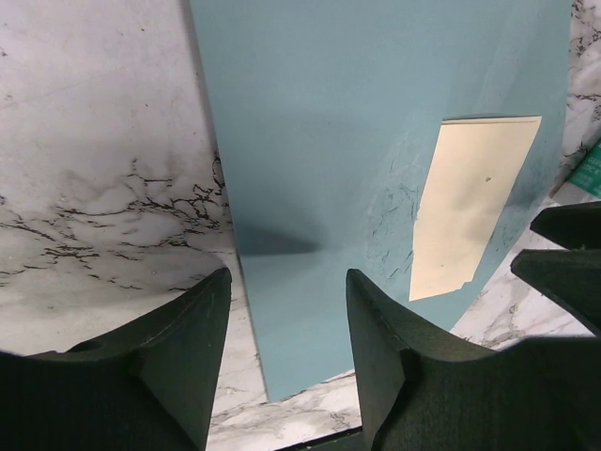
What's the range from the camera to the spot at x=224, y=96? Roughly 11cm.
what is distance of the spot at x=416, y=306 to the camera Roughly 22cm.
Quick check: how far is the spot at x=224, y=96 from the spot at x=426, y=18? Roughly 7cm.
